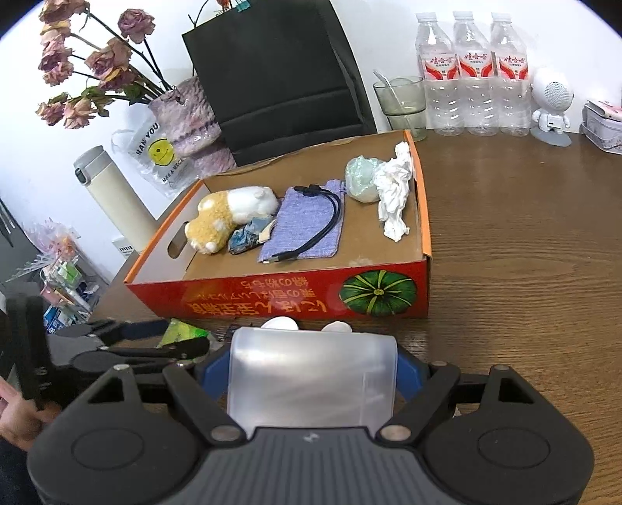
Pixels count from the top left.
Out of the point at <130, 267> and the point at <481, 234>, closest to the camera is the point at <481, 234>.
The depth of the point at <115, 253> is 1.215 m.
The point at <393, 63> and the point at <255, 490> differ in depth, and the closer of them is the point at <255, 490>.
